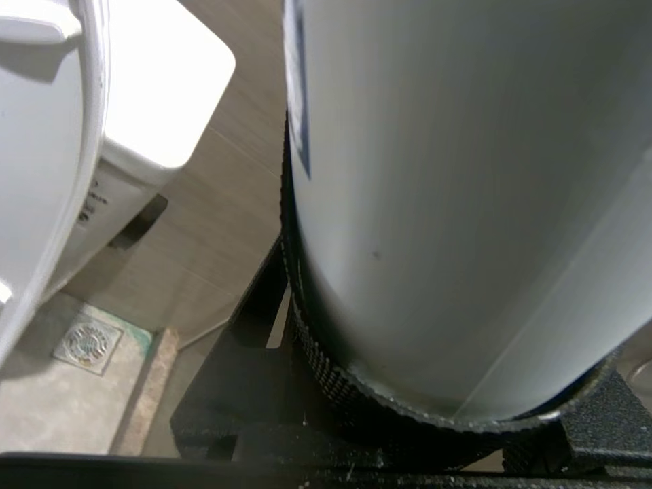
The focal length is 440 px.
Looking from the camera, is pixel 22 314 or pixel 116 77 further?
pixel 22 314

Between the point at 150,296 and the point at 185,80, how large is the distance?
695 mm

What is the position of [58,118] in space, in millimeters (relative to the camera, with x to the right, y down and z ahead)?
(-140, -66, 240)

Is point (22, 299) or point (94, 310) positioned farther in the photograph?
point (94, 310)

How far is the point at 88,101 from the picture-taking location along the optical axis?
0.745ft

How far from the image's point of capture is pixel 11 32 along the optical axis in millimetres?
195

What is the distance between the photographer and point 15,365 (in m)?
0.846

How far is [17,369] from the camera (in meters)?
0.845

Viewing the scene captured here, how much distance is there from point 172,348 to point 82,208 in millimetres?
759

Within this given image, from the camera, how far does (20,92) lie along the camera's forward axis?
224 mm

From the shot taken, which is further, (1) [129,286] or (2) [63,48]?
(1) [129,286]

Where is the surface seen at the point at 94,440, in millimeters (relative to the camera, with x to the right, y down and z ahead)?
(-441, 375, 867)

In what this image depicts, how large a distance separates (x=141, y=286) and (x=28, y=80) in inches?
28.28

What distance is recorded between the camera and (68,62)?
20.9 cm

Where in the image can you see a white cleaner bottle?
[498, 170]

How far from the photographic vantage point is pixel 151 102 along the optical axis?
27.6 centimetres

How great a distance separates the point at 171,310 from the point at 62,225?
0.669 metres

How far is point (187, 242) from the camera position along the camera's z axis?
2.503 feet
